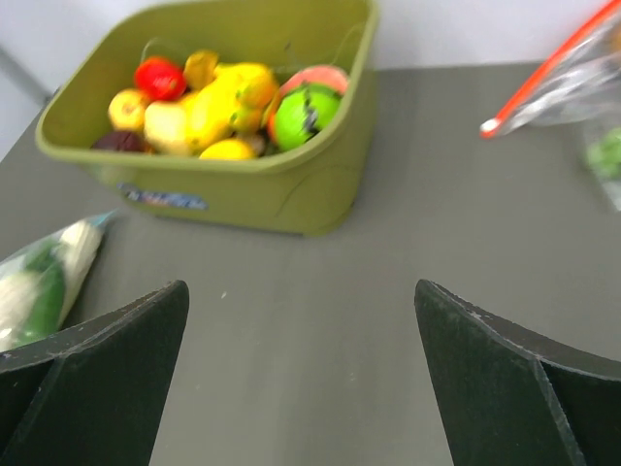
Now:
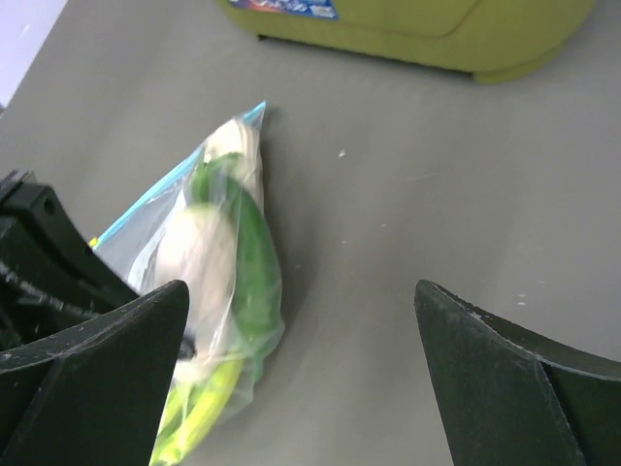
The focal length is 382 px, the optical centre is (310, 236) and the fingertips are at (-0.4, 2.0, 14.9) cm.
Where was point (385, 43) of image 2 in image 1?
[244, 220]
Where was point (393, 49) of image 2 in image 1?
[250, 223]
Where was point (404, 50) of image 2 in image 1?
[257, 224]
